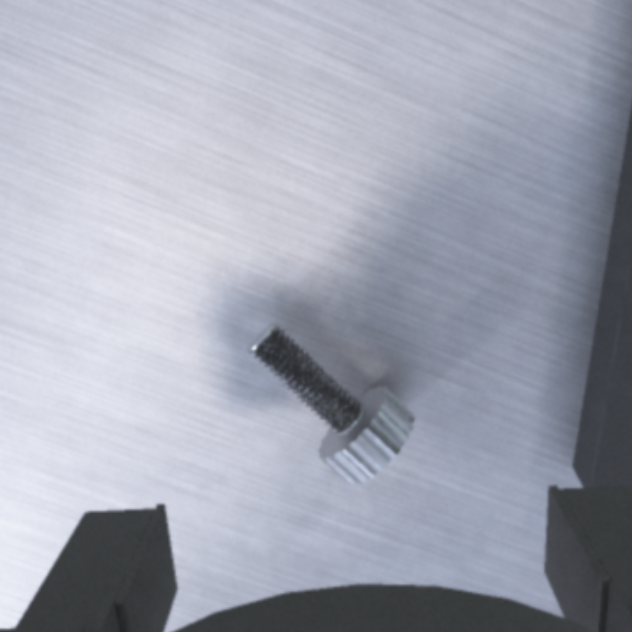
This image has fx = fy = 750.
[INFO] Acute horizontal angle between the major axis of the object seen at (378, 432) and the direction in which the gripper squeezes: 48°
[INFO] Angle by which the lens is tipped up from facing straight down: 18°
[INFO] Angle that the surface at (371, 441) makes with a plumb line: 73°
